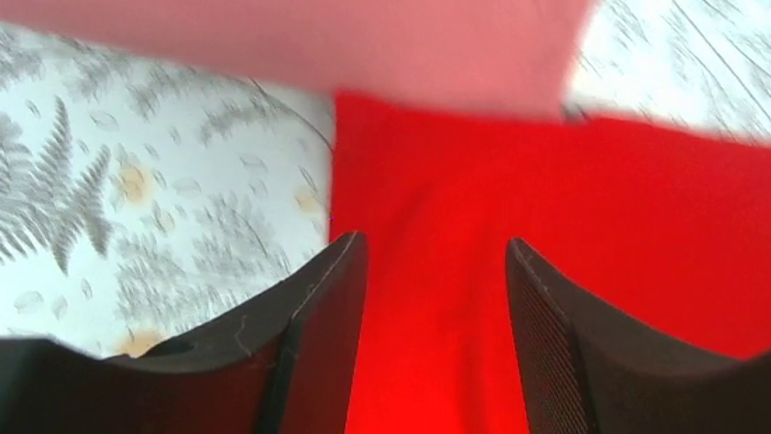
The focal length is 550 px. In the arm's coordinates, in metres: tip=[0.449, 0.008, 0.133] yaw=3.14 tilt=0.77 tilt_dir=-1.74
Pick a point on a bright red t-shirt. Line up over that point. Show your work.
Bright red t-shirt: at (742, 249)
Where the gripper would land: (396, 189)
Gap right in the picture: about 0.183 m
Gap up in the picture: about -0.036 m
Picture right, in the arm's axes = (cos(yaw), sin(yaw)) = (cos(3.14), sin(3.14)) = (-1.000, 0.002)
Picture up, in the arm's axes = (-sin(yaw), cos(yaw)) = (-0.002, -1.000)
Move = gap right * picture right + gap up * picture up = 0.183 * (-1.000, 0.002) + (-0.036) * (-0.002, -1.000) = (-0.183, 0.036) m
Target = tip + move = (0.449, 0.008) + (-0.183, 0.036) = (0.266, 0.044) m
Distance to move = sqrt((-0.183)^2 + 0.036^2) = 0.187 m
Lined up already (within 0.02 m)? 0.187 >= 0.02, so no
